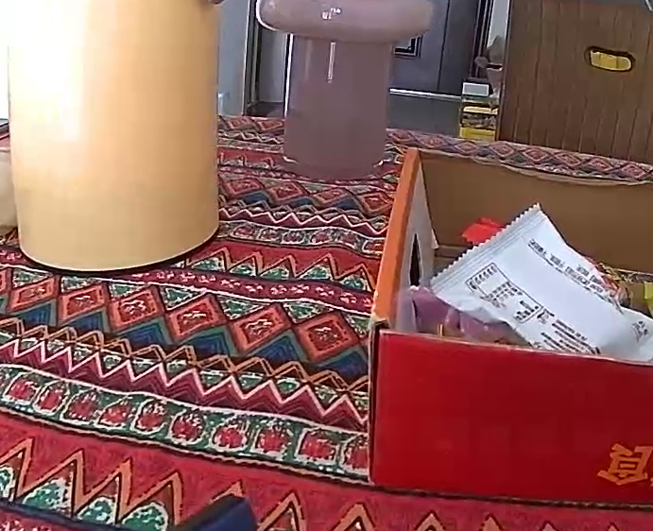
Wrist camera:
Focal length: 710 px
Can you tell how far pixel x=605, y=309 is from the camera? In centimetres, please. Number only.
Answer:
25.1
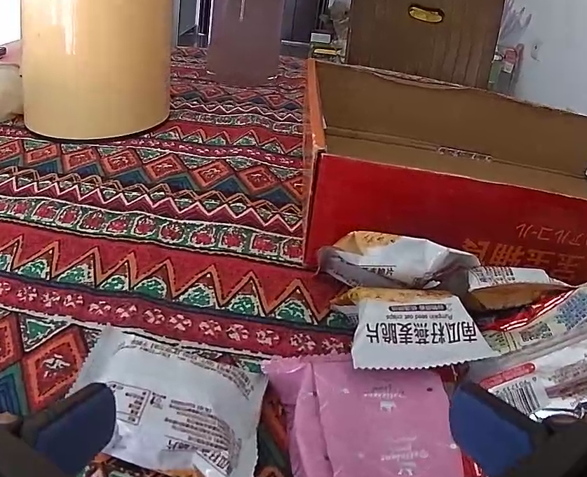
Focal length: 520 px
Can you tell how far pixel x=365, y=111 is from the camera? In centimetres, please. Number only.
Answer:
47.3
